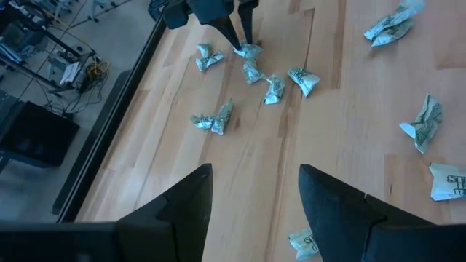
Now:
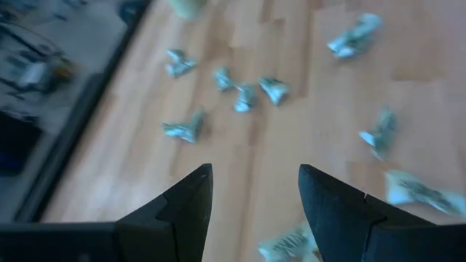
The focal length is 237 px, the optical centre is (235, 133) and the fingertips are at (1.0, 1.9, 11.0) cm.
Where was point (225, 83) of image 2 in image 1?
[254, 75]
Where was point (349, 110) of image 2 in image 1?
[386, 100]
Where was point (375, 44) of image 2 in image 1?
[415, 29]
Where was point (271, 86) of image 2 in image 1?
[302, 78]
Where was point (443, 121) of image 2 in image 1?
out of view
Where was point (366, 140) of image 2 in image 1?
[407, 132]
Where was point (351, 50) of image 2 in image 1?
[389, 38]
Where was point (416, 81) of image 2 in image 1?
[465, 68]
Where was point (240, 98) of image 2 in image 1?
[270, 90]
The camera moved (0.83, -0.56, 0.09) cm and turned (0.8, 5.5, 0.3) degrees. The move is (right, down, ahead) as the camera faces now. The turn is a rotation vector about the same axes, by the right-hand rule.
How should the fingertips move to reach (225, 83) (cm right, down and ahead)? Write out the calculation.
In image 1: (254, 75)
Lens distortion: small
With the camera's turn undone = (254, 75) rotated by (-0.8, -5.5, -0.3) degrees = (231, 79)
Shift in x = 231 - 225 = 6 px, too small to triangulate
Depth by eye: about 34.0 cm
Right of the camera = (x - centre x) * depth / focal length = (225 - 235) * 34.0 / 237 = -1.4 cm
Down from the camera = (y - centre y) * depth / focal length = (83 - 133) * 34.0 / 237 = -7.2 cm
From the fingertips = (right, down, depth) - fingertips = (-1.4, -7.2, 34.0) - (1.0, 1.9, 11.0) = (-2.4, -9.1, 23.0) cm
Between the fingers? no
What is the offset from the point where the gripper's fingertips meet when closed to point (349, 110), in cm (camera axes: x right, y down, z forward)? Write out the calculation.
In image 1: (386, 100)
Lens distortion: small
With the camera's turn undone = (386, 100) rotated by (-0.8, -5.5, -0.3) degrees = (355, 104)
Shift in x = 355 - 349 = 6 px, too small to triangulate
Depth by eye: about 25.6 cm
Right of the camera = (x - centre x) * depth / focal length = (349 - 235) * 25.6 / 237 = 12.3 cm
Down from the camera = (y - centre y) * depth / focal length = (110 - 133) * 25.6 / 237 = -2.5 cm
From the fingertips = (right, down, depth) - fingertips = (12.3, -2.5, 25.6) - (1.0, 1.9, 11.0) = (11.3, -4.4, 14.6) cm
Between the fingers? no
